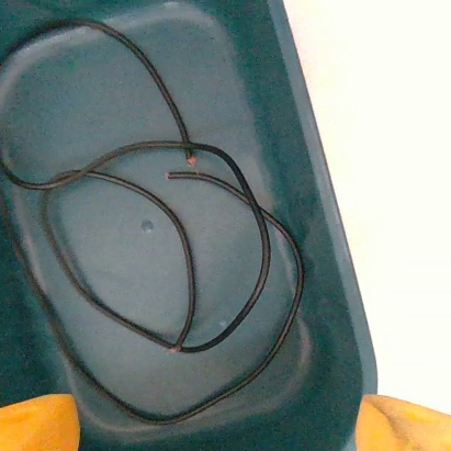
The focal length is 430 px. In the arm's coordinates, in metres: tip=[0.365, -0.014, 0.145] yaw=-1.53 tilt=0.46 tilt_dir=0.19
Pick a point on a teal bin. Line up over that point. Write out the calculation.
Teal bin: pixel (74, 98)
Where the gripper would land: (234, 326)
Gap right in the picture ≈ -0.084 m
Gap up in the picture ≈ 0.119 m
Picture right, in the arm's axes = (cos(yaw), sin(yaw)) = (cos(-1.53), sin(-1.53)) = (0.041, -0.999)
Picture up, in the arm's axes = (-sin(yaw), cos(yaw)) = (0.999, 0.041)
Move = gap right × picture right + gap up × picture up = -0.084 × (0.041, -0.999) + 0.119 × (0.999, 0.041) = (0.115, 0.089) m
Goal = tip + move = (0.365, -0.014) + (0.115, 0.089) = (0.480, 0.075) m
Length of the move = √(0.115² + 0.089²) = 0.145 m
Lined up to begin with (within 0.02 m)? 0.145 ≥ 0.02, so no
